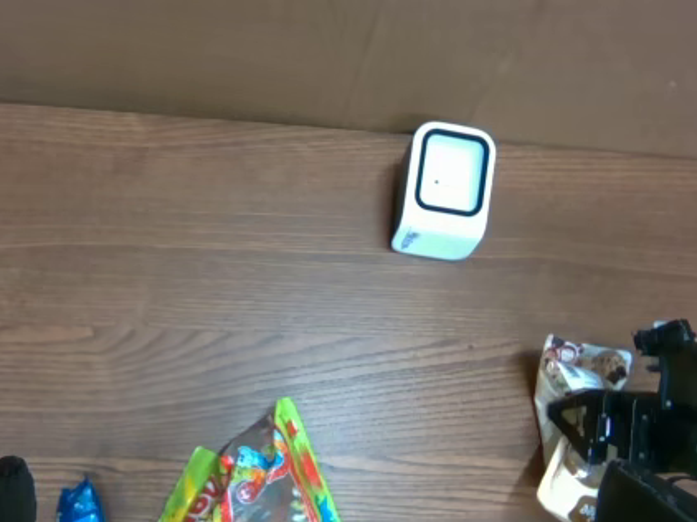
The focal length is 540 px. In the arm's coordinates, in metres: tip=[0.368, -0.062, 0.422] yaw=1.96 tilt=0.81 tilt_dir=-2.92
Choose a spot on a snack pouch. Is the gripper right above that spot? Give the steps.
Snack pouch: pixel (250, 511)
Spot straight below the gripper: (232, 489)
Error right in the image: about 0.016 m
Error up in the image: about -0.016 m
Image right, in the arm's axes = (cos(yaw), sin(yaw)) = (cos(1.96), sin(1.96)) = (-0.379, 0.925)
Image up, in the arm's axes = (-sin(yaw), cos(yaw)) = (-0.925, -0.379)
Move = error right * image right + error up * image up = 0.016 * (-0.379, 0.925) + (-0.016) * (-0.925, -0.379) = (0.009, 0.021) m
New position = tip + move = (0.368, -0.062) + (0.009, 0.021) = (0.377, -0.041) m
Distance to move = sqrt(0.009^2 + 0.021^2) = 0.023 m
Lined up (within 0.02 m)? 0.023 >= 0.02, so no
